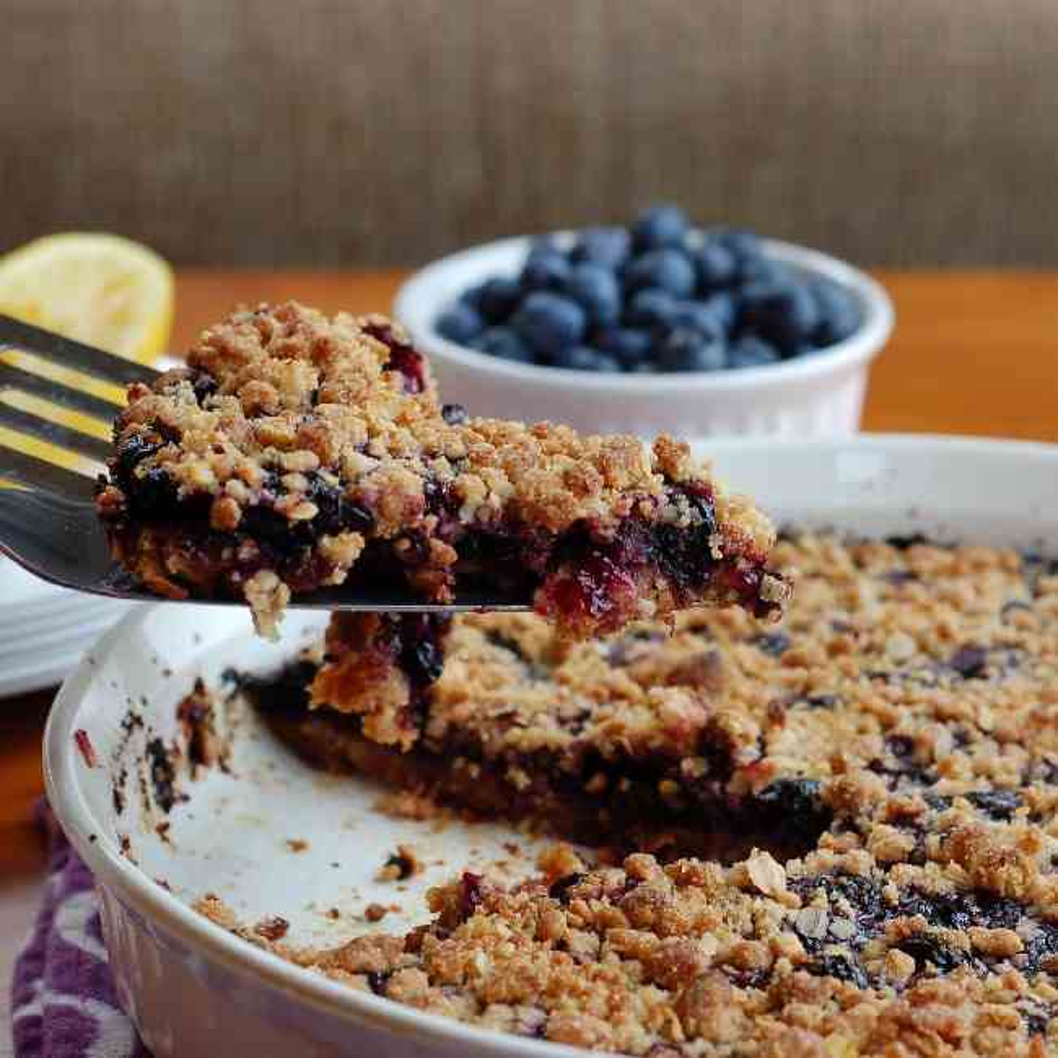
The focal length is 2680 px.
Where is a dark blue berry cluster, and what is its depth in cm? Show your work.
Location: (651, 303)
Endpoints: (440, 316), (853, 300)
Apparent size = √((853 − 440)² + (316 − 300)²) = 413 px
Physical size ≈ 8.6 cm
Distance = focal length × physical size / apparent size = 2680 × 8.6 / 413 = 55.8 cm
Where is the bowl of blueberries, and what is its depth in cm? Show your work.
Location: (653, 327)
Endpoints: (399, 318), (883, 342)
Apparent size = √((883 − 399)² + (342 − 318)²) = 485 px
Physical size ≈ 10.0 cm
Distance = focal length × physical size / apparent size = 2680 × 10.0 / 485 = 55.3 cm
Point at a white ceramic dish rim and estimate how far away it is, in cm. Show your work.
Location: (746, 378)
Endpoints: (394, 314), (887, 334)
Apparent size = √((887 − 394)² + (334 − 314)²) = 493 px
Physical size ≈ 10.3 cm
Distance = focal length × physical size / apparent size = 2680 × 10.3 / 493 = 56.0 cm
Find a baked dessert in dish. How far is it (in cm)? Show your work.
Location: (406, 489)
Endpoints: (118, 435), (767, 552)
Apparent size = √((767 − 118)² + (552 − 435)²) = 659 px
Physical size ≈ 9.8 cm
Distance = focal length × physical size / apparent size = 2680 × 9.8 / 659 = 39.9 cm
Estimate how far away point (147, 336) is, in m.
0.564
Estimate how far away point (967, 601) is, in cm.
48.1
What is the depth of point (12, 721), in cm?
47.5
